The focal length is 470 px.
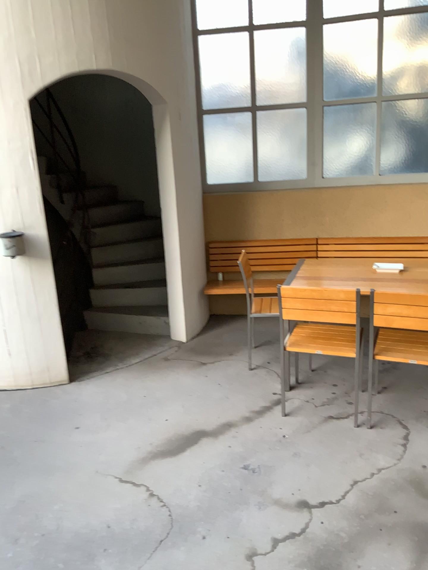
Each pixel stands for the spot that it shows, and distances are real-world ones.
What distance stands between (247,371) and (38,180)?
2089 millimetres

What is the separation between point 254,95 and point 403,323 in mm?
2859

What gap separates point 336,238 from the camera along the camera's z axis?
449 centimetres

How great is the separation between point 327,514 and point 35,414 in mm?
1923

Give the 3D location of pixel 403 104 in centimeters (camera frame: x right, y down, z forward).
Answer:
(171, -156, 424)

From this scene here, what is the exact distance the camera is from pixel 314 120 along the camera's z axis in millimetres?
4469

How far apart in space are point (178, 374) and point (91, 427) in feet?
2.85

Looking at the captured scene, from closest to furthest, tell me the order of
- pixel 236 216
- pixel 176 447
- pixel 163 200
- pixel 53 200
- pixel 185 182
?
pixel 176 447
pixel 163 200
pixel 185 182
pixel 236 216
pixel 53 200

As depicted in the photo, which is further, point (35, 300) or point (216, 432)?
point (35, 300)

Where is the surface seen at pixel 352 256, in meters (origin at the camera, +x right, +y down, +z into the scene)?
(1.24, -0.20, 4.21)

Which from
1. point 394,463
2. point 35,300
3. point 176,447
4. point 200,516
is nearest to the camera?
point 200,516

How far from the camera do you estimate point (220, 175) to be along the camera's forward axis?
471 centimetres

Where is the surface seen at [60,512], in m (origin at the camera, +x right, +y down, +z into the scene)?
(-0.70, 1.08, 2.18)

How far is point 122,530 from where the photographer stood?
206 centimetres

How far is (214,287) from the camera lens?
185 inches

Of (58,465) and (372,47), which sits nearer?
(58,465)

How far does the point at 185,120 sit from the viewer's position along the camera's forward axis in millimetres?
4227

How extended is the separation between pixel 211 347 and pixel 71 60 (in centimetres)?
243

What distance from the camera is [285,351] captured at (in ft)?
9.94

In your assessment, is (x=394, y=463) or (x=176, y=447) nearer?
(x=394, y=463)

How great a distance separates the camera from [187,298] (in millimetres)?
4293

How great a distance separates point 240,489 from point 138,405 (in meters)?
1.07

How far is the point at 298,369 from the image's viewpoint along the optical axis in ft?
11.3
